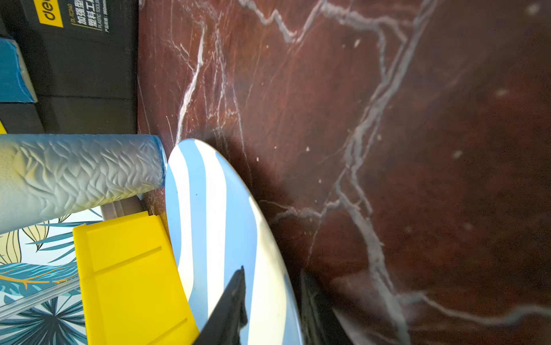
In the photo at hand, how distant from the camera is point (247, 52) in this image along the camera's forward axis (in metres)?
0.102

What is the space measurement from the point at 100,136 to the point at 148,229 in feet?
0.443

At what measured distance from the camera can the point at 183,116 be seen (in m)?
0.177

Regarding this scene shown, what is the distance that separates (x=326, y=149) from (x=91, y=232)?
1.026 feet

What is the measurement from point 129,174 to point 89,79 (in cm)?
13.2

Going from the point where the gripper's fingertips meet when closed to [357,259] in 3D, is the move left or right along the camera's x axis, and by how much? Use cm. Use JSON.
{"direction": "right", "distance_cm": 3.5}

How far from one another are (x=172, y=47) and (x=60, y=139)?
135 mm

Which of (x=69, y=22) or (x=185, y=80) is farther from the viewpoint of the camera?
(x=69, y=22)

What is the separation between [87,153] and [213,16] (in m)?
0.174

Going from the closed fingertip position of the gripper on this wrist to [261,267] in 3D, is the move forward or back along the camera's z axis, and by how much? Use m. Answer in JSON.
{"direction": "forward", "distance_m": 0.024}

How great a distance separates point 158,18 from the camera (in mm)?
184

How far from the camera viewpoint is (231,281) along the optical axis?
0.277 ft

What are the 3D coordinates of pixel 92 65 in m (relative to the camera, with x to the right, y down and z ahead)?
(-0.212, -0.115, 0.231)

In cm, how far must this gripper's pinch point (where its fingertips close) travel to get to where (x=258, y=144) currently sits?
6.5

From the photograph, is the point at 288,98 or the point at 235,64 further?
the point at 235,64

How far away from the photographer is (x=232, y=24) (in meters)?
0.107

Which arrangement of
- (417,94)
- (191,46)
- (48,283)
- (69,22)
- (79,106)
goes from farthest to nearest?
(48,283) → (79,106) → (69,22) → (191,46) → (417,94)

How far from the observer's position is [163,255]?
26.3 centimetres

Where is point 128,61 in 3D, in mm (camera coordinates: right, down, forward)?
(-185, -130, 251)

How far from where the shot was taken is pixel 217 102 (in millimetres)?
132

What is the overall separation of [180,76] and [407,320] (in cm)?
20.4

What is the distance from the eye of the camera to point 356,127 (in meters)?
0.068

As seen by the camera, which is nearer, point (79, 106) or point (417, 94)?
point (417, 94)

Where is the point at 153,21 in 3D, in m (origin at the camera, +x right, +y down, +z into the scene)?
(-0.117, -0.138, 0.194)

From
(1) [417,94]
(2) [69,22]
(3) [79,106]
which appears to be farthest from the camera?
(3) [79,106]

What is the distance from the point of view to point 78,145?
18.7 cm

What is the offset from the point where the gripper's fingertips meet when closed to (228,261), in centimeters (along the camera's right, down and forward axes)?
(-3.2, 1.7, 5.7)
